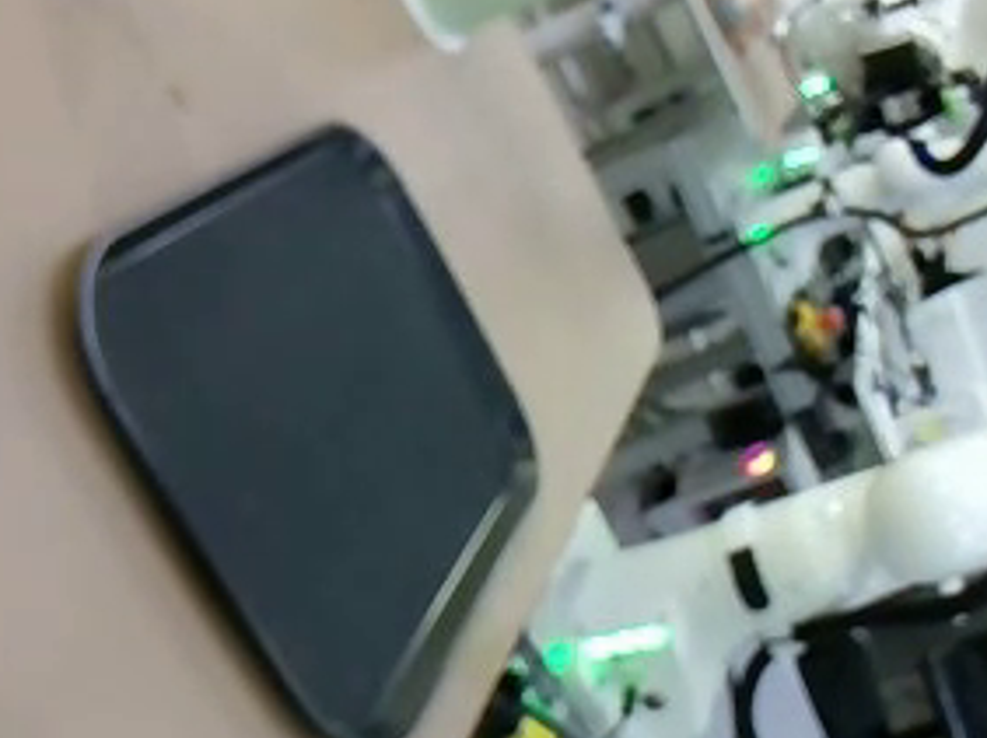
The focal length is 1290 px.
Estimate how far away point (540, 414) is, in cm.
88.7
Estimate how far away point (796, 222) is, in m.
2.477
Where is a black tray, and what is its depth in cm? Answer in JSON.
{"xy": [309, 403], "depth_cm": 62.9}
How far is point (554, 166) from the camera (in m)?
1.097
